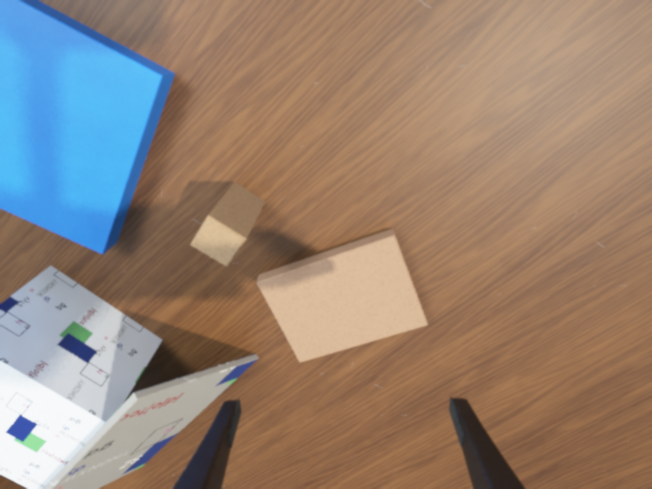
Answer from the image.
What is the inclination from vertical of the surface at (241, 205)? 0 degrees.
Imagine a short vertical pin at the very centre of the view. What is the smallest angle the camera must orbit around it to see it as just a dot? 26 degrees.
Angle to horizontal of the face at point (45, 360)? 90 degrees.
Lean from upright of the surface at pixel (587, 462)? 90 degrees.
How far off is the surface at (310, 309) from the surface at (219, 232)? 9.2 cm.
